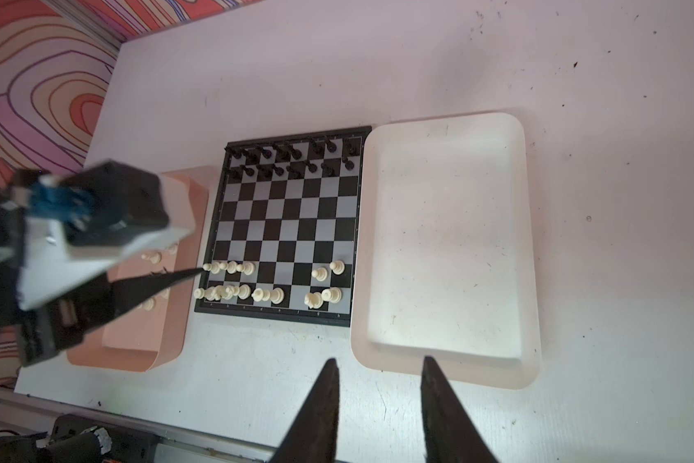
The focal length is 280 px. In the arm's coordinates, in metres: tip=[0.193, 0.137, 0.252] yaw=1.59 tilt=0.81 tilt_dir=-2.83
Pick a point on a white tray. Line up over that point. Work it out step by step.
White tray: pixel (444, 299)
Where the gripper would land: (435, 326)
Error right in the image ≈ 0.012 m
Error up in the image ≈ 0.027 m
Image right, in the arm's axes = (cos(yaw), sin(yaw)) = (cos(1.59), sin(1.59)) = (-0.019, 1.000)
Image up, in the arm's axes = (-sin(yaw), cos(yaw)) = (-1.000, -0.019)
Move = error right · image right + error up · image up = 0.012 · (-0.019, 1.000) + 0.027 · (-1.000, -0.019) = (-0.027, 0.011) m
Goal = tip + move = (0.193, 0.137) + (-0.027, 0.011) = (0.166, 0.148) m
Length of the move = √((-0.027)² + 0.011²) = 0.029 m
Already lined up (within 0.02 m)? 0.029 ≥ 0.02, so no
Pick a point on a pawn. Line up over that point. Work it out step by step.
Pawn: pixel (321, 273)
Where the gripper would land: (435, 326)
Error right in the image ≈ -0.134 m
Error up in the image ≈ 0.058 m
Image right, in the arm's axes = (cos(yaw), sin(yaw)) = (cos(1.59), sin(1.59)) = (-0.019, 1.000)
Image up, in the arm's axes = (-sin(yaw), cos(yaw)) = (-1.000, -0.019)
Move = error right · image right + error up · image up = -0.134 · (-0.019, 1.000) + 0.058 · (-1.000, -0.019) = (-0.055, -0.135) m
Goal = tip + move = (0.193, 0.137) + (-0.055, -0.135) = (0.138, 0.002) m
Length of the move = √((-0.055)² + (-0.135)²) = 0.146 m
Already lined up (within 0.02 m)? 0.146 ≥ 0.02, so no
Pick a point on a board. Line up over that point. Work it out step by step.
Board: pixel (285, 220)
Where the gripper would land: (435, 326)
Error right in the image ≈ -0.196 m
Error up in the image ≈ 0.129 m
Image right, in the arm's axes = (cos(yaw), sin(yaw)) = (cos(1.59), sin(1.59)) = (-0.019, 1.000)
Image up, in the arm's axes = (-sin(yaw), cos(yaw)) = (-1.000, -0.019)
Move = error right · image right + error up · image up = -0.196 · (-0.019, 1.000) + 0.129 · (-1.000, -0.019) = (-0.125, -0.198) m
Goal = tip + move = (0.193, 0.137) + (-0.125, -0.198) = (0.068, -0.061) m
Length of the move = √((-0.125)² + (-0.198)²) = 0.234 m
Already lined up (within 0.02 m)? 0.234 ≥ 0.02, so no
